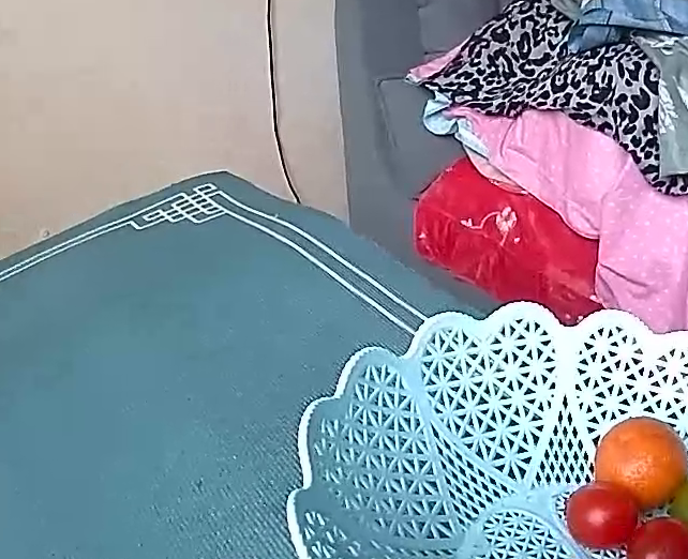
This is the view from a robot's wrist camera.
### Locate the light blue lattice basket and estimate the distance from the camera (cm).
(x=429, y=453), 24.5 cm

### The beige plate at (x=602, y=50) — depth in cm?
not visible

